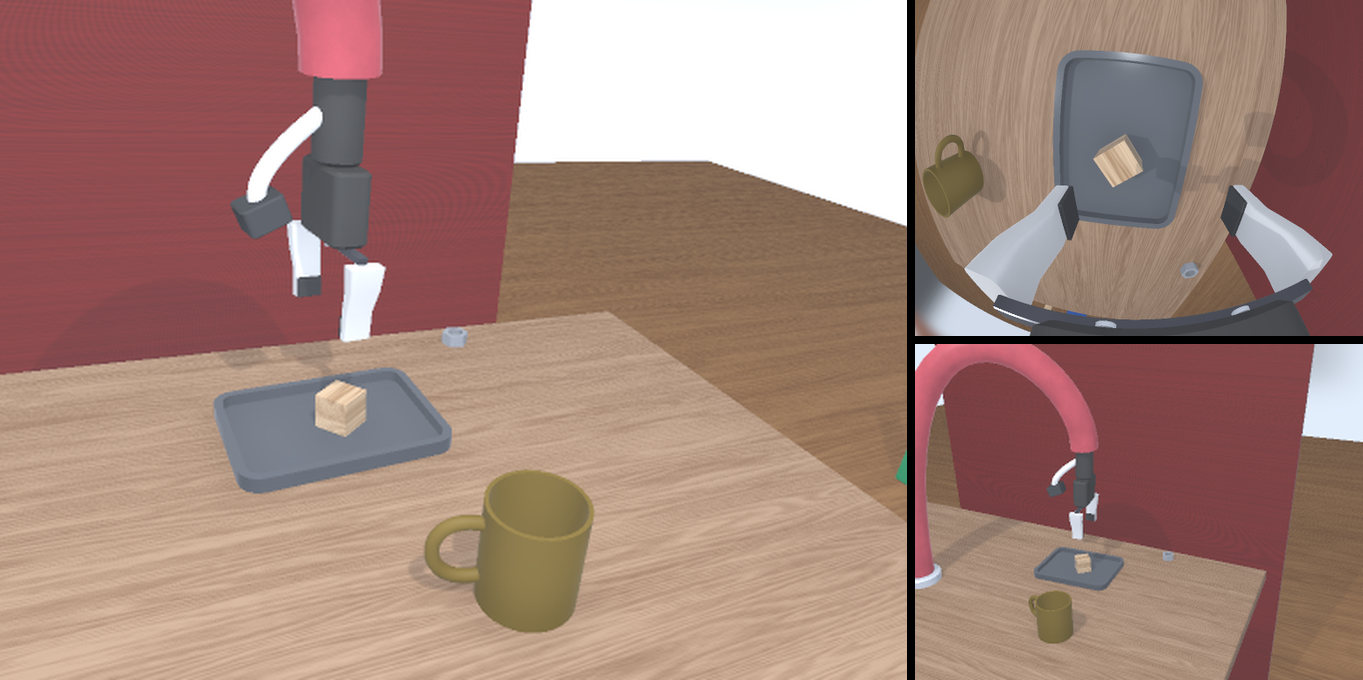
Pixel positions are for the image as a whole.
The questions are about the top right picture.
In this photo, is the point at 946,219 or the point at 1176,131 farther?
the point at 946,219

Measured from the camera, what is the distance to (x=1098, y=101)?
17.2 cm

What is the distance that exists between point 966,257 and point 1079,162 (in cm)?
44.3

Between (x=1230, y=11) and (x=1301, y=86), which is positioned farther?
(x=1301, y=86)

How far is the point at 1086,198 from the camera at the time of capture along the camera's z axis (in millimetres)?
211

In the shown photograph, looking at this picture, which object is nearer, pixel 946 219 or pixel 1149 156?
pixel 1149 156

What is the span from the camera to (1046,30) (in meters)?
0.14

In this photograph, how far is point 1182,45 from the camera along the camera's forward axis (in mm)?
155

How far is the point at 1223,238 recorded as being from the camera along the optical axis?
245 mm

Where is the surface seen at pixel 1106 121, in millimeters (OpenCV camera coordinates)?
(-33, -46, 180)

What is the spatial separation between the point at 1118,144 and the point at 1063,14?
159mm

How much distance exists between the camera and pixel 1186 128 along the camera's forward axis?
0.18 m

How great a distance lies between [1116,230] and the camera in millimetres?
232

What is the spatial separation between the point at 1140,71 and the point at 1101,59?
1.56 inches

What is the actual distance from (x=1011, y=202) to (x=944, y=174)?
107 mm

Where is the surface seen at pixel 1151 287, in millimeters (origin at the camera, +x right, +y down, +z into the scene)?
(21, 216, 284)

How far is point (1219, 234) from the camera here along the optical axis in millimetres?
242
